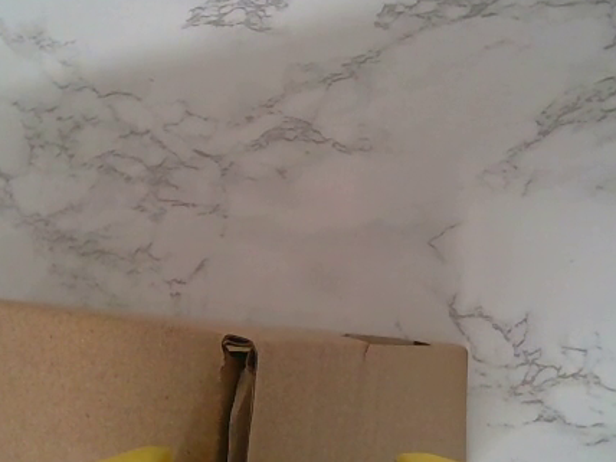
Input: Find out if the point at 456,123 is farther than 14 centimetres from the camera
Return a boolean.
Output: true
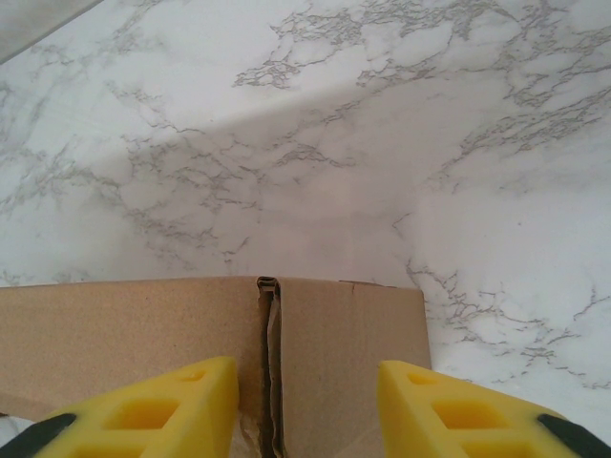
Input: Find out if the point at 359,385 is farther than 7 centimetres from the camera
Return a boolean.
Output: true
